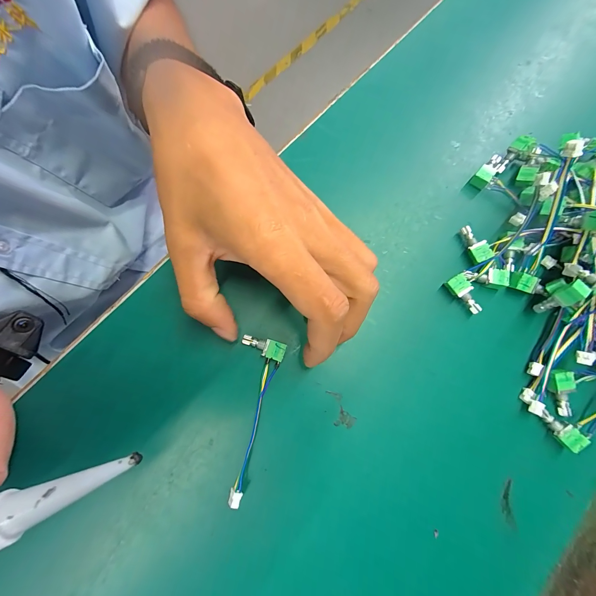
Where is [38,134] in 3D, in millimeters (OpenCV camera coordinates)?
(-181, -114, 196)

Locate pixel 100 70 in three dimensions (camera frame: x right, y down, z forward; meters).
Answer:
(-0.121, -0.140, 0.173)

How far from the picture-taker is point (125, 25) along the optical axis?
186mm

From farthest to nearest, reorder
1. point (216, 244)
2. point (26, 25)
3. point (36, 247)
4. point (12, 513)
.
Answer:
point (36, 247), point (26, 25), point (216, 244), point (12, 513)

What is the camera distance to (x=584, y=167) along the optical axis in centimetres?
19.6

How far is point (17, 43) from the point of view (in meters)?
0.167

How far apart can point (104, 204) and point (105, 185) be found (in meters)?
0.019

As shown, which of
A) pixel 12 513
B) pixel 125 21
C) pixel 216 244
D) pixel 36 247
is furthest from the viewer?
pixel 36 247

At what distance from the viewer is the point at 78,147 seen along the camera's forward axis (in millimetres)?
222

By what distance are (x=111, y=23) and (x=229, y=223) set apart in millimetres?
177

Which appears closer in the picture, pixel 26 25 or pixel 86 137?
pixel 26 25

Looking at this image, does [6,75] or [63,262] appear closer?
[6,75]

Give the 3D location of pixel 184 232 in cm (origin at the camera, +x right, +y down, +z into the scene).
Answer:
(-5.8, -3.4, 14.4)

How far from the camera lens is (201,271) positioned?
0.149 m

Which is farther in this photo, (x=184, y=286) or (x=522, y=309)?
(x=522, y=309)

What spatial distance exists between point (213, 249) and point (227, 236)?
0.019 meters

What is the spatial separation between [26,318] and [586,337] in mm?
379

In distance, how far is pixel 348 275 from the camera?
0.482 ft

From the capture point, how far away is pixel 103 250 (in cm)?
25.7

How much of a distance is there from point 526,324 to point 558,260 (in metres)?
0.052

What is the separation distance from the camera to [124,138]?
227 mm

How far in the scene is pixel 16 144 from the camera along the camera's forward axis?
0.189 meters

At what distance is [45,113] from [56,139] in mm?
19
